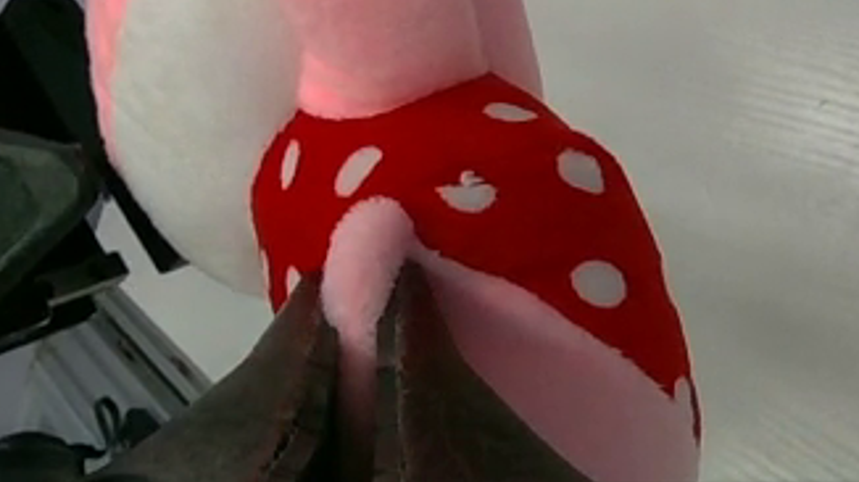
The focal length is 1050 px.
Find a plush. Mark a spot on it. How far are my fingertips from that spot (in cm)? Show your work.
Where the fingertips would meet: pixel (369, 287), depth ≈ 14.9 cm
Plush: pixel (314, 72), depth ≈ 16.9 cm
Ahead = object depth − fingertip depth = 16.9 − 14.9 = 2.0 cm
Right of the fingertips ≈ -1.0 cm
Down from the fingertips ≈ -3.2 cm
Total distance = √(ahead² + right² + down²) = √(2.0² + (-1.0)² + (-3.2)²) = 3.9 cm
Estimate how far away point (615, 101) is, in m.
0.447
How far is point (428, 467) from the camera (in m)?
0.077
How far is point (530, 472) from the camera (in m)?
0.077
